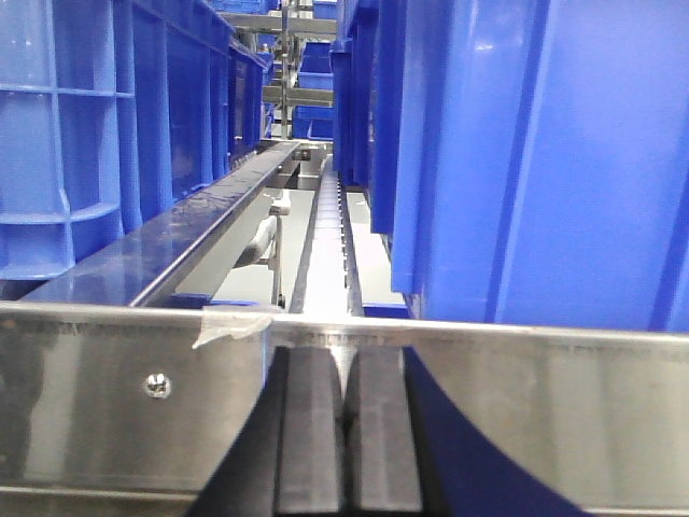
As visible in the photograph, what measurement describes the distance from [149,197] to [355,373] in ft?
0.874

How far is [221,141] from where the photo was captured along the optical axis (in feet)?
2.036

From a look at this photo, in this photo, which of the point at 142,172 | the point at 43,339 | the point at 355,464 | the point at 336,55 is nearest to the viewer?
the point at 355,464

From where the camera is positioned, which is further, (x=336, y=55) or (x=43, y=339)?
(x=336, y=55)

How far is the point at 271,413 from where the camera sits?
0.285 feet

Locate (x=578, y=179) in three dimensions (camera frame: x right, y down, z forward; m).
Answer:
(0.086, -0.022, 0.195)

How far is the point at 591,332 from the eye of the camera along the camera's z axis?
19.6 cm

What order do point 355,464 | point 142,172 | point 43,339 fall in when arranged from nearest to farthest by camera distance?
point 355,464 < point 43,339 < point 142,172

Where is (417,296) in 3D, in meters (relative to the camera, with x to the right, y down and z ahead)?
(0.032, 0.025, 0.229)

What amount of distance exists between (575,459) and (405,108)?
0.489ft

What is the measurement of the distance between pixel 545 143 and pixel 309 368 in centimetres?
13.5

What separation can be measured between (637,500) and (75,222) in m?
0.271

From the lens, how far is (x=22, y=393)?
7.35 inches

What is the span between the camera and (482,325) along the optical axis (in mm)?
198

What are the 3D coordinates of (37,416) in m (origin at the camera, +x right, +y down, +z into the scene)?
(-0.107, 0.062, 0.187)

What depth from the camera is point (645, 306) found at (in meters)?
0.209

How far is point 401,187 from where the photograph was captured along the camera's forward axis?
0.750ft

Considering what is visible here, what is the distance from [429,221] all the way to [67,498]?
0.169 metres

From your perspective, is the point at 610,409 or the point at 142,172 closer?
the point at 610,409

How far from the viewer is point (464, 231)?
20.3cm

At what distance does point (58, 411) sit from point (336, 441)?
0.147m

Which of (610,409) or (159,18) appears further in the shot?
(159,18)

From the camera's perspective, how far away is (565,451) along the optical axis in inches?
7.59
